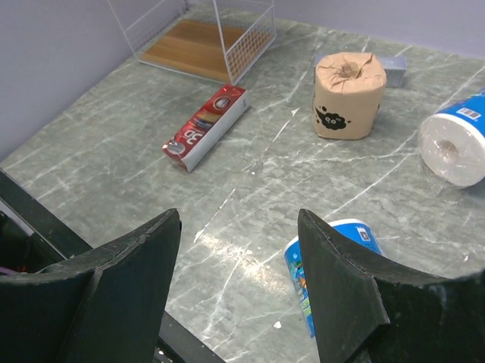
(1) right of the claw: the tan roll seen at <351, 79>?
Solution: Yes.
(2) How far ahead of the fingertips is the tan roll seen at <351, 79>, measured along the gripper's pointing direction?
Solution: 12.8 in.
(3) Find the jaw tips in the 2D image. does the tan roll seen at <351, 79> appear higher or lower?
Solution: Higher.
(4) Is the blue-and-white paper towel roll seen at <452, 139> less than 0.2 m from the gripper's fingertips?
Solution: No.
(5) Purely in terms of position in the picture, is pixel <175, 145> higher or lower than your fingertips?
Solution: Higher.
